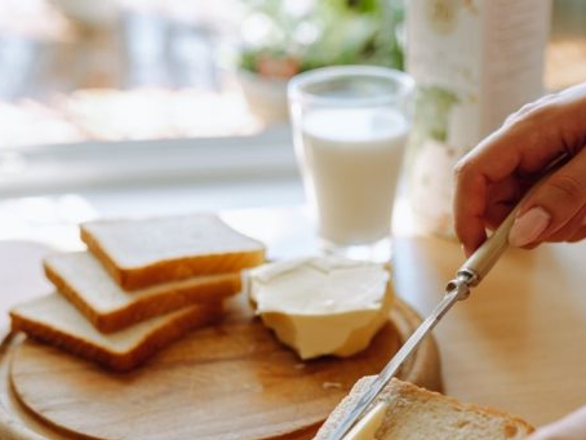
**Ignore everything else; how wide is the drinking glass at (x=353, y=151)? Give it in centimetres. Round it.**
7 cm or so.

**How far is the drinking glass at (x=353, y=151) from where the picture was taken? Give it in centimetres. Round it.**
It's roughly 93 cm from the lens.

**Let me know the length of the drinking glass at (x=353, y=151). Give it in centimetres. Round it.**
Around 12 cm, longest side.

**Tell me how far into the scene the stack of bread slices sits, measured from the camera. Give it in centimetres. Round it.**
The camera is 87 cm from the stack of bread slices.

**Need depth of the block of butter at (x=323, y=303) from the camera. Give it in centimetres. Round it.**
It's 84 cm away.

**how long the slice of bread at (x=106, y=346) in real life
Give it in centimetres. Round it.**
Best guess, 11 cm.

